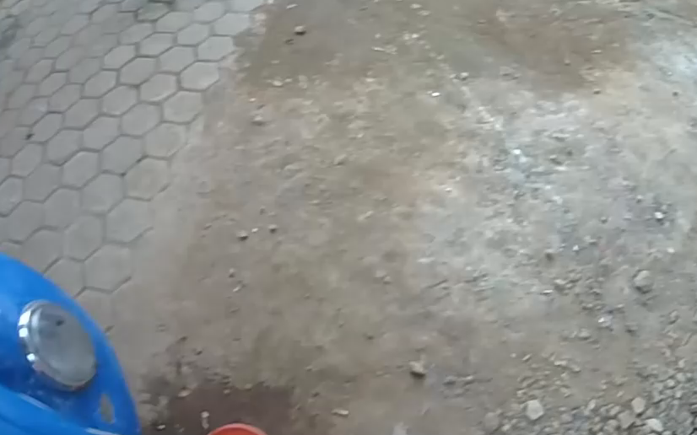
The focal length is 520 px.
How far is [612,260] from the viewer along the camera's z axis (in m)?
1.666

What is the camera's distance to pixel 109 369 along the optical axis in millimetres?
1249

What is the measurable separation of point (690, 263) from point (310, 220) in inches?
56.88

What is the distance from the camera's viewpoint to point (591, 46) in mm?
2252

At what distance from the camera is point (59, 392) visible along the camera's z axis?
40.67 inches

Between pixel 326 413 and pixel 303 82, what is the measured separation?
1.415 m

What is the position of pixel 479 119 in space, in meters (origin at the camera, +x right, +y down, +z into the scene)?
(0.527, -0.392, 2.019)

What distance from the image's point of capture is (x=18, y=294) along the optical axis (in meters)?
1.094

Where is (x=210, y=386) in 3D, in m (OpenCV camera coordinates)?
(-0.444, 0.542, 1.560)

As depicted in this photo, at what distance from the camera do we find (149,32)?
2416 mm

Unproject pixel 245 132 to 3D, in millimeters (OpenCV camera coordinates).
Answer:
(-431, -348, 2103)

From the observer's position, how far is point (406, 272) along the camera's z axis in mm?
1752

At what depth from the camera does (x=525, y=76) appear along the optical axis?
85.22 inches

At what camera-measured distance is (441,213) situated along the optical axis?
6.002 feet

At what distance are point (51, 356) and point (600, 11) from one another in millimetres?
2875
